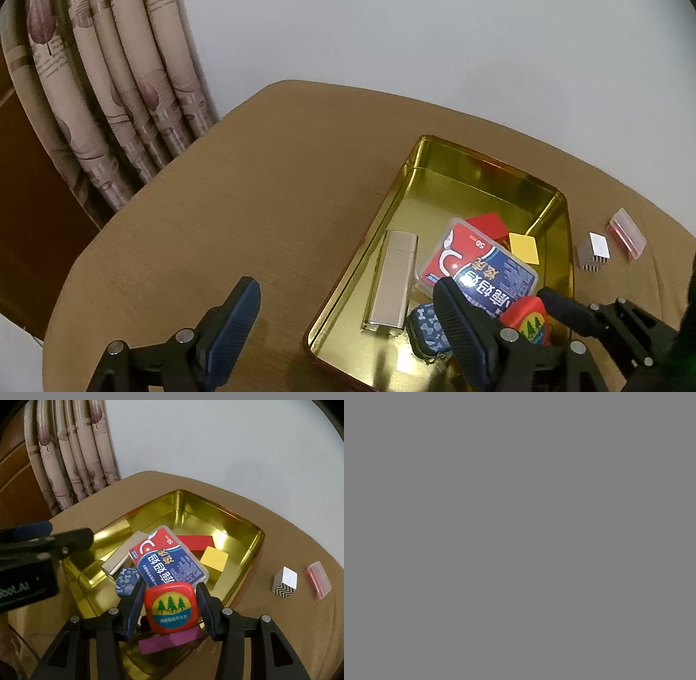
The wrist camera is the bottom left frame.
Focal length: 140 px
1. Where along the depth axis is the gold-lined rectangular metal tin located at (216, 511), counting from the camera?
21.4 centimetres
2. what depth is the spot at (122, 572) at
15.3 centimetres
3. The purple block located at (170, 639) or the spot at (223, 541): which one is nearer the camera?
the purple block located at (170, 639)
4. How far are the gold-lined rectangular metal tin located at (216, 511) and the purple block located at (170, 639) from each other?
19.6 centimetres
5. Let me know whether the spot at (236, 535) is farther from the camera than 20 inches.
no
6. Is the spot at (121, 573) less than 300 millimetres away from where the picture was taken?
yes
